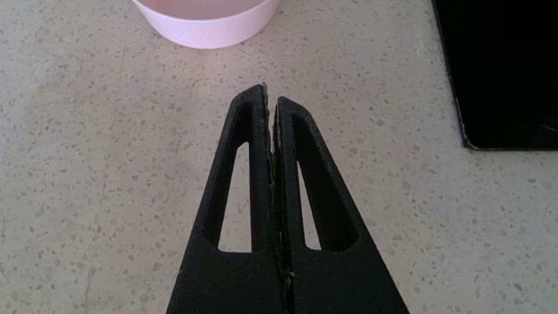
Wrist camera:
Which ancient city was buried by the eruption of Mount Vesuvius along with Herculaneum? Pompeii
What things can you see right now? I can see my black gripper fingers, part of a pale pink bowl-like object and a flat, glossy black panel on a speckled counter.
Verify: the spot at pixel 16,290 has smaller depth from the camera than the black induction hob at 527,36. yes
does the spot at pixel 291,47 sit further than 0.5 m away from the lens no
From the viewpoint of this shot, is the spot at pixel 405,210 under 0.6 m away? yes
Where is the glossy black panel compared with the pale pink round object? To the right of it
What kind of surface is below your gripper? A pale, speckled countertop
